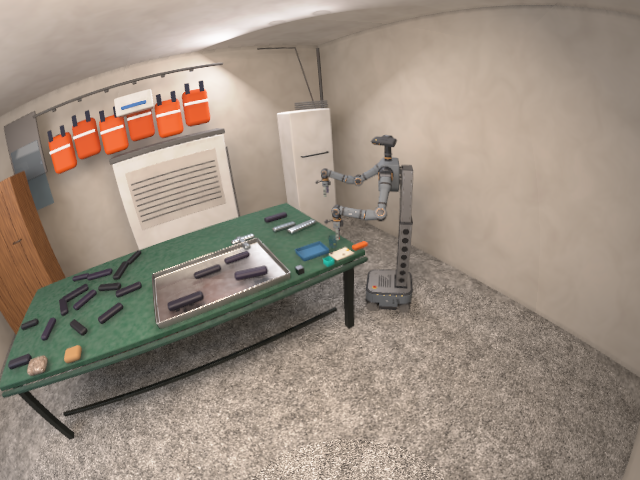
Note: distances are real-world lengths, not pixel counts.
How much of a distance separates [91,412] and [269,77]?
4838 mm

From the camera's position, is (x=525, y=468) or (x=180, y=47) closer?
(x=525, y=468)

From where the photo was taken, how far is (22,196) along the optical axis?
1848 mm

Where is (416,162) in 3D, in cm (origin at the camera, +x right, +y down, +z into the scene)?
(119.4, -95.9, 323.2)

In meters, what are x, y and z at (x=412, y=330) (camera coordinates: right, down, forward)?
(0.864, 0.845, 2.424)

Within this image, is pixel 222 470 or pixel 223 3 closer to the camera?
pixel 222 470

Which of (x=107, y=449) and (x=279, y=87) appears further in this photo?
(x=279, y=87)

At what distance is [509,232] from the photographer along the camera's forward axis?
2.412 m

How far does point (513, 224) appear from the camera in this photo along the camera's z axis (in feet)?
7.697

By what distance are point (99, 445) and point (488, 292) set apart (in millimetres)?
4100

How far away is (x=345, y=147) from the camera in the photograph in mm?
4357

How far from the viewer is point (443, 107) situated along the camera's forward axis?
2.603 meters

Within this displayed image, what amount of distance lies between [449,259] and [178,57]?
457.1 cm

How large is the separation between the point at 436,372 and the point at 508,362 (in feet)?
2.284

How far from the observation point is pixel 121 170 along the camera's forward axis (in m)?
2.516

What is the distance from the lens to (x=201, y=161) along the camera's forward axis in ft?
9.866

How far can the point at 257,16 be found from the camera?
2172 mm

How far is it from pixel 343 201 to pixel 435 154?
2210 mm

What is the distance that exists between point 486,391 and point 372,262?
210.5cm

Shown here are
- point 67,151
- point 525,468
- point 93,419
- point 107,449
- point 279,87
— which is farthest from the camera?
point 279,87

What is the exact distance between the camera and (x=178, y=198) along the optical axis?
9.866 feet

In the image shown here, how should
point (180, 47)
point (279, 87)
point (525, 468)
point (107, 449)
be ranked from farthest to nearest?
point (279, 87) → point (180, 47) → point (107, 449) → point (525, 468)

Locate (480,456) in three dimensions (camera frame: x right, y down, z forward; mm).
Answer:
(1079, 1456, 1260)
